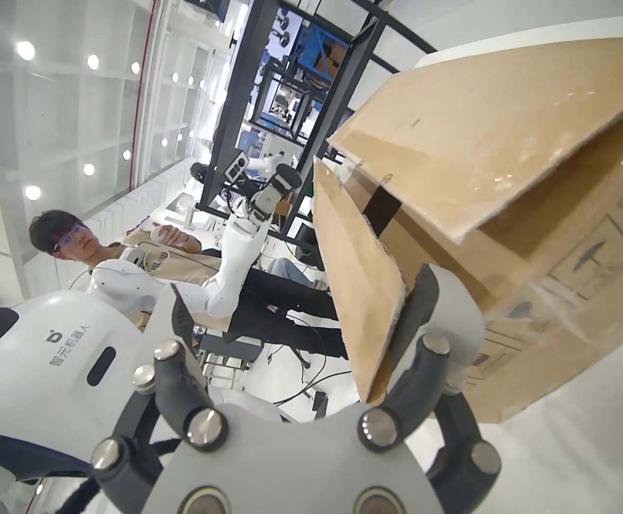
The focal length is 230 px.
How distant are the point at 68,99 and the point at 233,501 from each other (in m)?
5.13

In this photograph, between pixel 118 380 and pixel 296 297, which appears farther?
pixel 296 297

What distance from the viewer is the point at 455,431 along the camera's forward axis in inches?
2.76

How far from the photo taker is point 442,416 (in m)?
0.08

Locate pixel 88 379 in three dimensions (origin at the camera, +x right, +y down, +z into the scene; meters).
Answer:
(-0.332, 0.183, 0.349)

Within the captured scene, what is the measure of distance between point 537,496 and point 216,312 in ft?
2.52

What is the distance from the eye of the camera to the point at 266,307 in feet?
3.88

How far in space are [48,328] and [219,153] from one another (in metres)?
0.67

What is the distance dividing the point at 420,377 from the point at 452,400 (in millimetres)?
24

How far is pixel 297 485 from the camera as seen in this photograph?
0.176 feet

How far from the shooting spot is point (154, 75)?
4.05 metres

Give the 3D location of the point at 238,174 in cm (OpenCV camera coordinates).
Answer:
(-13.8, -17.6, 48.3)

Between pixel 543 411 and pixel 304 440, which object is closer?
pixel 304 440

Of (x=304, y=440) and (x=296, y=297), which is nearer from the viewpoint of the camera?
(x=304, y=440)

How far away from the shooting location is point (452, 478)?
0.06 m

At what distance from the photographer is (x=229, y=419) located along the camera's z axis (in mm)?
62

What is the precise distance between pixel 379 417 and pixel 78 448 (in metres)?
0.49

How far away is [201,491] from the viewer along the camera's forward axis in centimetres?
5.3

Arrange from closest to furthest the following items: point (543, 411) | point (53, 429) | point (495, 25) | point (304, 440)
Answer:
point (304, 440), point (543, 411), point (53, 429), point (495, 25)

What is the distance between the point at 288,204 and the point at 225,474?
95.8cm

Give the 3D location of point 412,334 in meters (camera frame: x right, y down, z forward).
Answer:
(0.037, 0.026, 0.080)

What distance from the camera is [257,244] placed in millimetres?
651

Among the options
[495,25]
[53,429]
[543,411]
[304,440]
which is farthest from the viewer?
[495,25]
